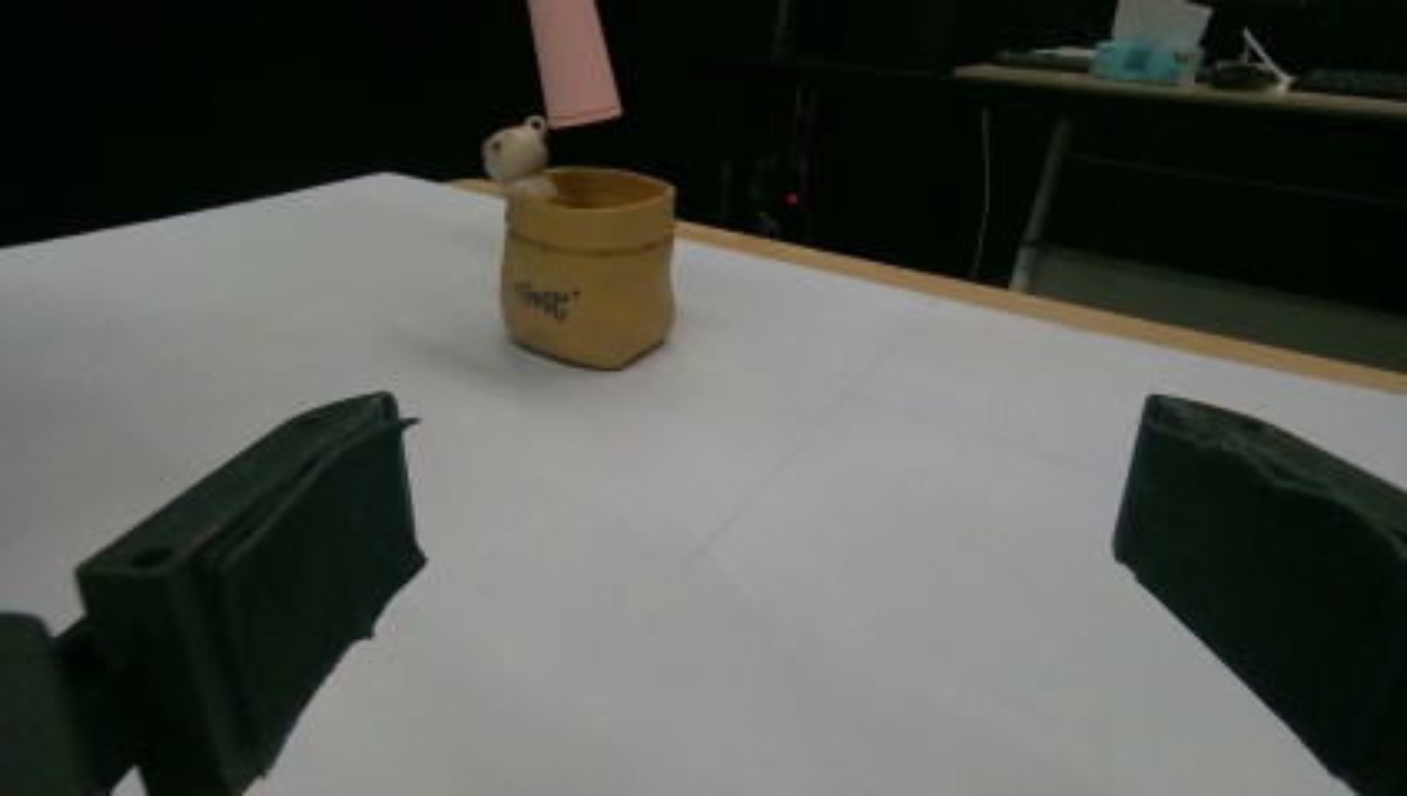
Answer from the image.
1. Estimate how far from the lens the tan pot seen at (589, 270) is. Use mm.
about 312 millimetres
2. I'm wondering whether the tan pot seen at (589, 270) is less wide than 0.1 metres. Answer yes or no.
yes
